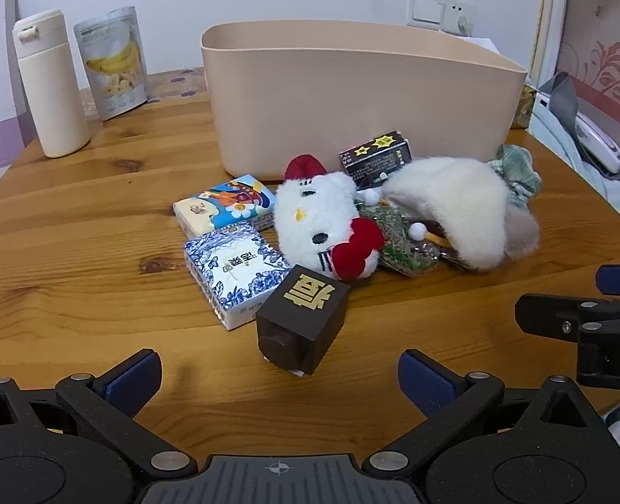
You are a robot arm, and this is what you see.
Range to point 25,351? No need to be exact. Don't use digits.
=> Seventeen centimetres.
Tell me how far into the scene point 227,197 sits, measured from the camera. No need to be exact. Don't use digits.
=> Twenty-five centimetres.
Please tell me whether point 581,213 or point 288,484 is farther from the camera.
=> Point 581,213.
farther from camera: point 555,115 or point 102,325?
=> Point 555,115.
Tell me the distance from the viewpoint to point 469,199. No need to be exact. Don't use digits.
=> Twenty-one centimetres.
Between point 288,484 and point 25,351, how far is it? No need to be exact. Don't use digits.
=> Twenty centimetres.
